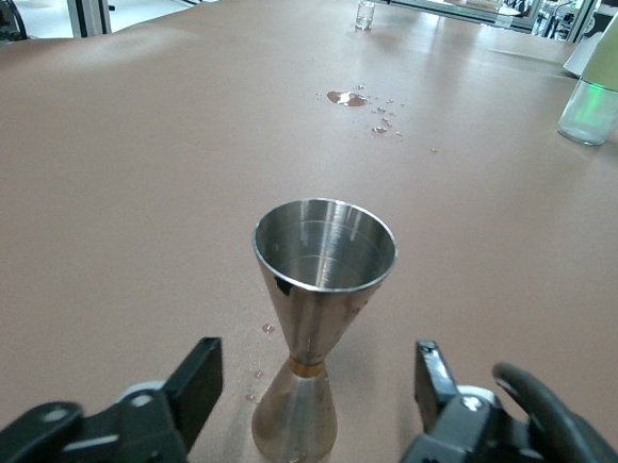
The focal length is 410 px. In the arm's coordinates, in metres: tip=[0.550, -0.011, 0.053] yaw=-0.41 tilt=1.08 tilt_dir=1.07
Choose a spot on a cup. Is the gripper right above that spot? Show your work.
Cup: at (318, 313)
Where the gripper would land: (316, 376)
Error right in the image ~ -0.004 m
Error up in the image ~ -0.018 m, after correcting for the viewing angle (in raw pixels, the point is above the landing spot)
Image right, in the arm's axes = (cos(yaw), sin(yaw)) = (cos(-0.41), sin(-0.41)) = (0.917, -0.399)
Image up, in the arm's axes = (-sin(yaw), cos(yaw)) = (0.399, 0.917)
Move = error right * image right + error up * image up = -0.004 * (0.917, -0.399) + (-0.018) * (0.399, 0.917) = (-0.011, -0.015) m
New position = tip + move = (0.550, -0.011) + (-0.011, -0.015) = (0.539, -0.026) m
Length of the move = sqrt((-0.011)**2 + (-0.015)**2) = 0.019 m
Lined up (within 0.02 m)? 0.019 < 0.02, so yes
